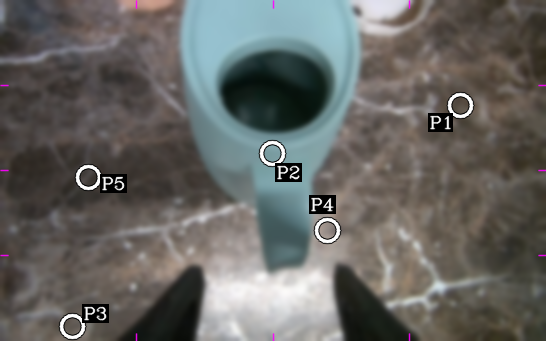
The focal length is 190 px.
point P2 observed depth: 82 mm.
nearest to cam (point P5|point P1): Point P5.
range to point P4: 240 mm.
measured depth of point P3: 204 mm.
